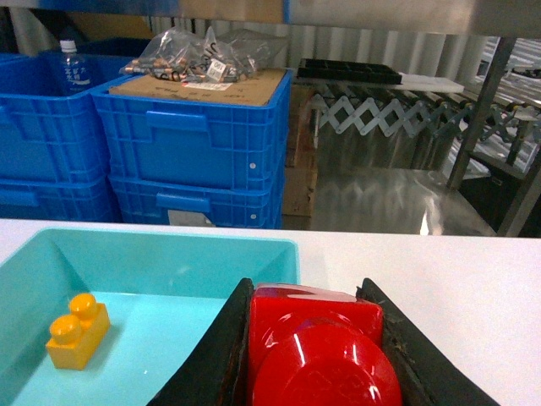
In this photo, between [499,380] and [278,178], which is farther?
[278,178]

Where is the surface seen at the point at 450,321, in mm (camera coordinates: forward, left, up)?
(460, -239, -150)

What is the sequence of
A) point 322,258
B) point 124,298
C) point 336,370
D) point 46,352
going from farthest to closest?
point 322,258 > point 124,298 > point 46,352 > point 336,370

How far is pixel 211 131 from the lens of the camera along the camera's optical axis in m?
0.58

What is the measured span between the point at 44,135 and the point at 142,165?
16.1 cm

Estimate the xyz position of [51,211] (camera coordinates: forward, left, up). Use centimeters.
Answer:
(64.9, 42.7, 0.1)

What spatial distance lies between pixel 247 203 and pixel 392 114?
1.11 m

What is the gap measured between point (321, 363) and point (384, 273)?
19.65 inches

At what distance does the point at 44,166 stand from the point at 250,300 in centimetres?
66.9

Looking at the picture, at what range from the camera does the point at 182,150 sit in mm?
608

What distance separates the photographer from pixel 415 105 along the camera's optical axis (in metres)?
1.46

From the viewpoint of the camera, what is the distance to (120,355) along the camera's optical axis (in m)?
0.38

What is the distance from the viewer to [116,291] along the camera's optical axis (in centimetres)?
45.3

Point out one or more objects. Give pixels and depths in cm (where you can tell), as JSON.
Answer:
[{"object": "folding lattice barrier", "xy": [380, 114], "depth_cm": 147.1}, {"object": "red block", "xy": [317, 347], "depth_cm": 6.5}, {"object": "blue box", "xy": [169, 246]}, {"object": "shelf", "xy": [479, 117], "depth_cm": 122.5}]

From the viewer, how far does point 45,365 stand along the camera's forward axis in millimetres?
362

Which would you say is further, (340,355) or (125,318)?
(125,318)

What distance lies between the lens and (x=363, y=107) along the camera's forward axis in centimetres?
145.8

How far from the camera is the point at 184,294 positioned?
45.4 centimetres
